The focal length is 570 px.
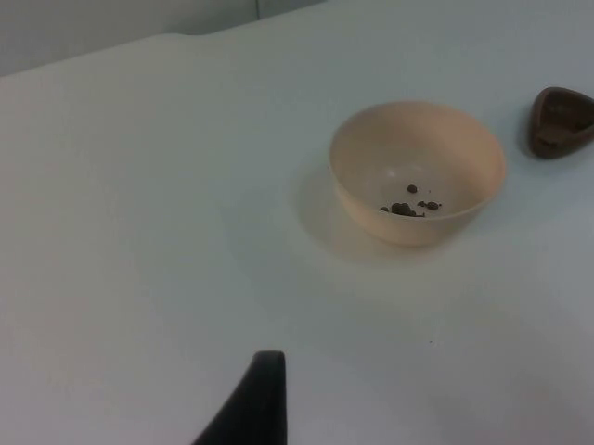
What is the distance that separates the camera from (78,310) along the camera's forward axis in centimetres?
46.4

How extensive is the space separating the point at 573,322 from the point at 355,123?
0.24 metres

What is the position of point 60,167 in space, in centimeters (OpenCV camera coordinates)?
(-24.0, -6.5, 57.4)

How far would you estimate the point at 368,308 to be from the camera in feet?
1.50

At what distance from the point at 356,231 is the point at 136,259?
0.20m

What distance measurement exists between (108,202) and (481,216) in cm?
34.7

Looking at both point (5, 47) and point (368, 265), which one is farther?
point (5, 47)

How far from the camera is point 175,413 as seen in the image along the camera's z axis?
1.332 ft

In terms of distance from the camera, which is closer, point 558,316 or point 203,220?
point 558,316

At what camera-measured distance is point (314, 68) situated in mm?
675

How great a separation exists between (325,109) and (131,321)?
12.25 inches

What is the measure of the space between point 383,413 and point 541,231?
22.6cm

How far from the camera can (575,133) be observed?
559 millimetres

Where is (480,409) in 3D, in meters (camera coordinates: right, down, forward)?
(0.126, 0.124, 0.403)

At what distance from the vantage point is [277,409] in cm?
9.2

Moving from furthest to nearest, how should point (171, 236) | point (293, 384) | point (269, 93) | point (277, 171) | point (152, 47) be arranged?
point (152, 47), point (269, 93), point (277, 171), point (171, 236), point (293, 384)

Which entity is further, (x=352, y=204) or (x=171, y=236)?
(x=171, y=236)

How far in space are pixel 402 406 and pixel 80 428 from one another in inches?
8.90

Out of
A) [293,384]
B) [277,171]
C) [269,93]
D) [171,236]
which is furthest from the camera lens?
[269,93]

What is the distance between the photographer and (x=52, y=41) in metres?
0.68

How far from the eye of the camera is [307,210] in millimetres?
528

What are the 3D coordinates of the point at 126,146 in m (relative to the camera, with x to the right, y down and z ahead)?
(-0.180, -0.089, 0.592)

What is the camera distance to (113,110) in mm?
632
